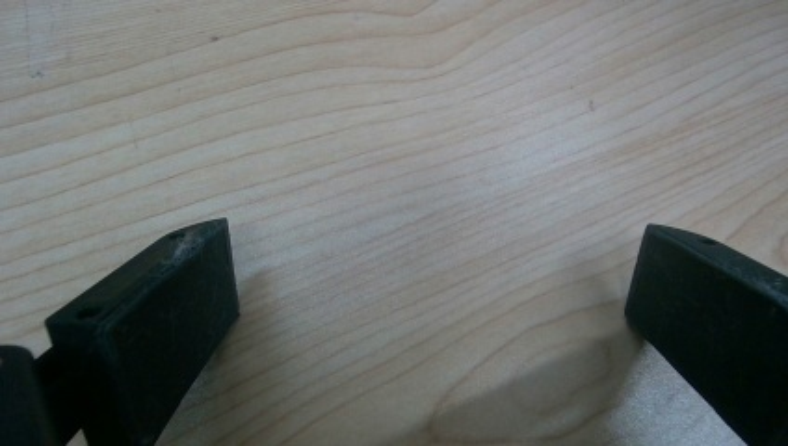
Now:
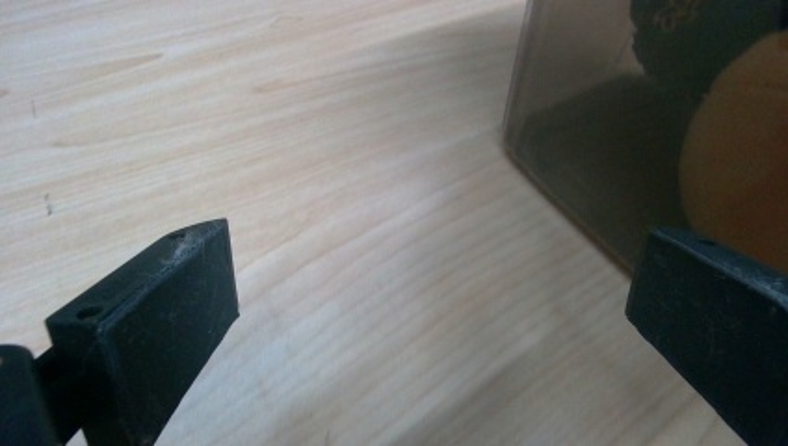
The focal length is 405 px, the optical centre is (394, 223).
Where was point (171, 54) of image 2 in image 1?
out of view
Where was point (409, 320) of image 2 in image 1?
[655, 33]
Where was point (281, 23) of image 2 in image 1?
out of view
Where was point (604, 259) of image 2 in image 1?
out of view
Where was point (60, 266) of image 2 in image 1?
out of view
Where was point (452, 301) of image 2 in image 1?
[699, 23]
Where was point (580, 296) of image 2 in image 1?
out of view
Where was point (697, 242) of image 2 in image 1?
on the gripper
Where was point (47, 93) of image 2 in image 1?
out of view
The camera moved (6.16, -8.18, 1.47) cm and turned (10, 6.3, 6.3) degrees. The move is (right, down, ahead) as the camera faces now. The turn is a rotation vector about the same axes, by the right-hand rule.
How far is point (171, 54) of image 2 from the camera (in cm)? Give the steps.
Same point in image 1: out of view, so can't triangulate
Estimated depth ≈ 22.4 cm
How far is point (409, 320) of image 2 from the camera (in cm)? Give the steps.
Same point in image 1: (655, 33)
Lens distortion: small
Without the rotation = (655, 33) rotated by (-10, -6.3, -6.3) degrees = (566, 100)
Disparity in y = 100 - 320 = -220 px
Pixels from centre = 100 - 223 = -123 px
Depth = (focal length × move down - pixels from centre × move ahead) / disparity = (405 × (-8.18) - (-123) × 1.47) / (-220) = (-3312.9 - (-180.81)) / (-220) = -3132.09 / (-220) = 14.2 cm
